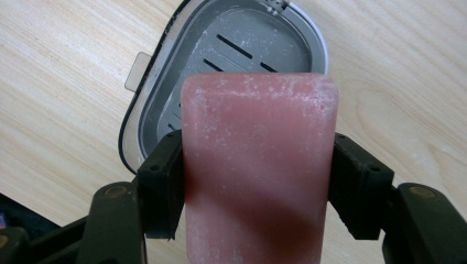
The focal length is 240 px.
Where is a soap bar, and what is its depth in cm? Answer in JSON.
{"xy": [258, 117], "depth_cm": 6.8}
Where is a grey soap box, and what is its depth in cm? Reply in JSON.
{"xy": [242, 35], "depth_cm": 13.7}
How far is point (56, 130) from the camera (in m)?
0.20
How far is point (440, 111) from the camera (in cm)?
17.1
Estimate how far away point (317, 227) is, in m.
0.08
